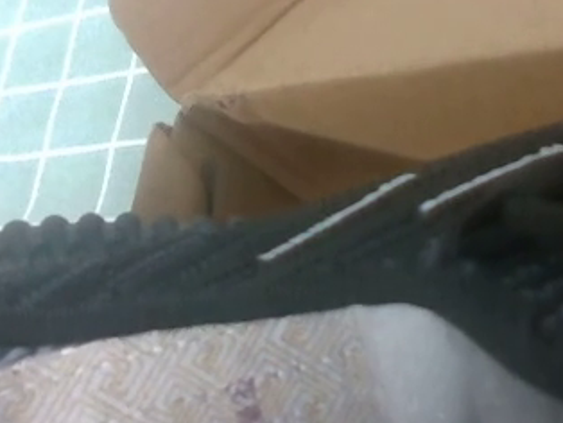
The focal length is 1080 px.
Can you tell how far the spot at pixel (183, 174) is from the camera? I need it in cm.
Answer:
The spot at pixel (183, 174) sits about 32 centimeters away.
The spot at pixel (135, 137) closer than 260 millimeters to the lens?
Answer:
nope
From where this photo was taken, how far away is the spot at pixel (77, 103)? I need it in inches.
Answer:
Somewhere near 24 inches.
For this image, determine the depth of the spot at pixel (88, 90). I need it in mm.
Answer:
606 millimeters.
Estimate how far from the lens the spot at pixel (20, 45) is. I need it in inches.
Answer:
Roughly 26 inches from the viewpoint.
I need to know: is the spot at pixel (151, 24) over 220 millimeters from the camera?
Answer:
yep
